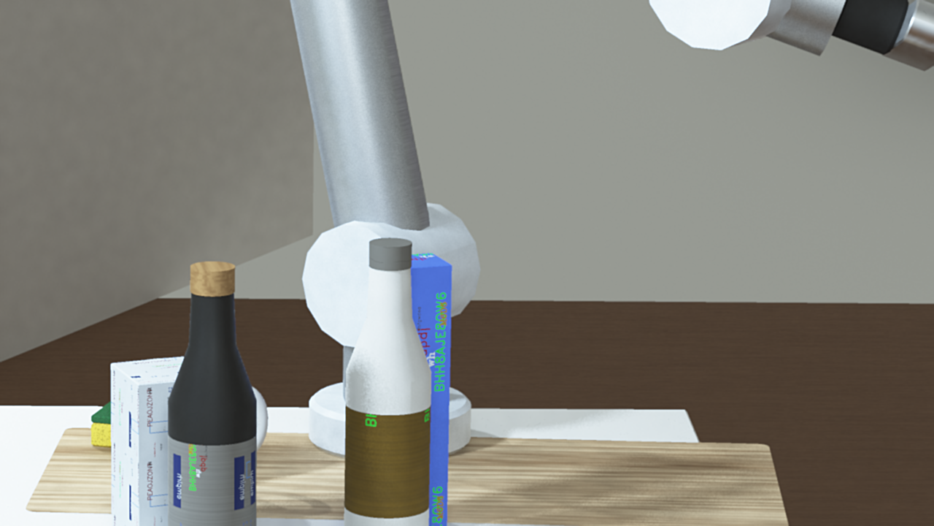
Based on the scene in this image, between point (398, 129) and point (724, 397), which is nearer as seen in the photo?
point (398, 129)

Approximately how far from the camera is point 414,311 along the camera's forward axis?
2357 millimetres

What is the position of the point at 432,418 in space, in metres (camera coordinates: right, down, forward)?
(-0.025, 0.113, 2.381)

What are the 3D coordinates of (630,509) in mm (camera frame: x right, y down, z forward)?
(122, 184, 2461)

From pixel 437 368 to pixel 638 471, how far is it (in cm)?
25.6

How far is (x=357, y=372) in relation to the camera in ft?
7.505

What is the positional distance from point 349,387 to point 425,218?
0.311 meters

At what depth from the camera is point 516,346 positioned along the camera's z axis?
6710 millimetres

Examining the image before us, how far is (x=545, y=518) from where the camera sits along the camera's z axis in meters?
2.436

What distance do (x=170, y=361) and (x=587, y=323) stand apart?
459.8 cm

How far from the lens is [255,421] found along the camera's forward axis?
87.46 inches

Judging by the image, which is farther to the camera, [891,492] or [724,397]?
[724,397]

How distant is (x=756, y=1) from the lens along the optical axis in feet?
7.269

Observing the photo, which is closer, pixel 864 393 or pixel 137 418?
pixel 137 418

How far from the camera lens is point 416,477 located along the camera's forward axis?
230.1 cm

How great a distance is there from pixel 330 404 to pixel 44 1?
402.4 cm

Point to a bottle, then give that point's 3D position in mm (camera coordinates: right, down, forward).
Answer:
[388,402], at (-54, 96, 2280)

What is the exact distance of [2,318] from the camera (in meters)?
6.501
